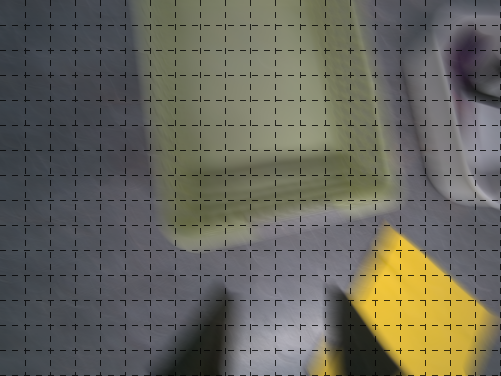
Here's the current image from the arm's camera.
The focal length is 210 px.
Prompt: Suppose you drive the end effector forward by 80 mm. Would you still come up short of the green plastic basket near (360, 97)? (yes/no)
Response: Yes

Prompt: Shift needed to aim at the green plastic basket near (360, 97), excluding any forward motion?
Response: Relative to where the gripper currently aims, the green plastic basket near (360, 97) lies 91 mm to the right and 61 mm up.

